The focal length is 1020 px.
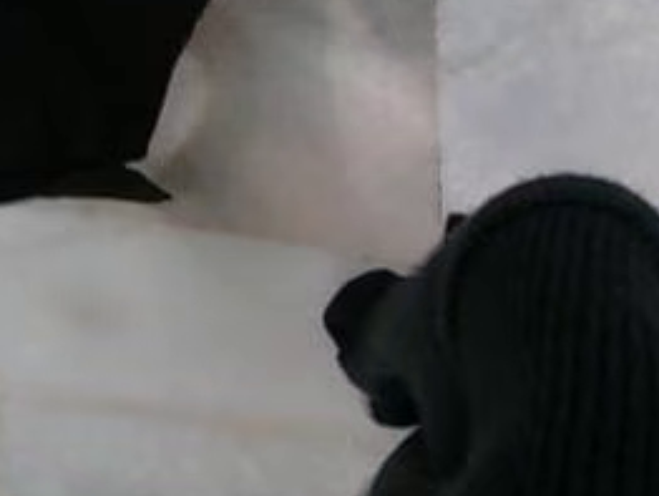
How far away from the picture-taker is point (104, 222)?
0.695 m

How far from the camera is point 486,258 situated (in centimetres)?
7.5

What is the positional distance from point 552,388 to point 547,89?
0.611 m

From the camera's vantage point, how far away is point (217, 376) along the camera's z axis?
2.194ft

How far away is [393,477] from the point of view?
3.12 inches

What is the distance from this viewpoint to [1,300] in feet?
2.305

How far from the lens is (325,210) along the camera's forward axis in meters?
0.669

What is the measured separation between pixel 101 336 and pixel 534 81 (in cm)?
32.6

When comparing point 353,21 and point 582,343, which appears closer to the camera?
point 582,343

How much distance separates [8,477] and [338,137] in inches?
11.88

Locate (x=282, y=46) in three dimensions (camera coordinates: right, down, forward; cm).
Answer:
(-2.9, -13.5, 68.8)

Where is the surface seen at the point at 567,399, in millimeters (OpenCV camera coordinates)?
(15, 10, 62)

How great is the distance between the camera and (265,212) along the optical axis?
0.676 meters

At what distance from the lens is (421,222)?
0.656 metres

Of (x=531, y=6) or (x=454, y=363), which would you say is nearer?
(x=454, y=363)

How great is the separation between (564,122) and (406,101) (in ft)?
0.346

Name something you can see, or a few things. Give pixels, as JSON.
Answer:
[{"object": "black knitted cloth", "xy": [549, 472]}]
